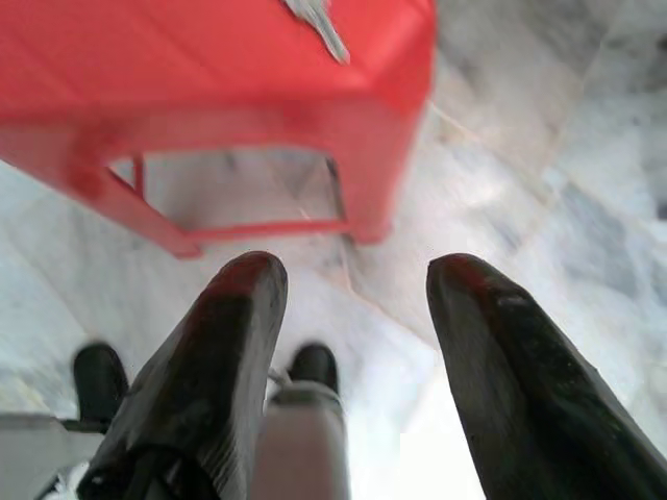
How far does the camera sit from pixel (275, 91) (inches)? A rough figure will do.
8 in

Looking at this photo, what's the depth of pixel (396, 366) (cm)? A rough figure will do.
64 cm

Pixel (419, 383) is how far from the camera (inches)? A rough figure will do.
25 in

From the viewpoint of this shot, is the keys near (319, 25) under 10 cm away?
no

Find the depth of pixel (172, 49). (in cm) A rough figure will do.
21 cm

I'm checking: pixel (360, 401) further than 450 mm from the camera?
yes

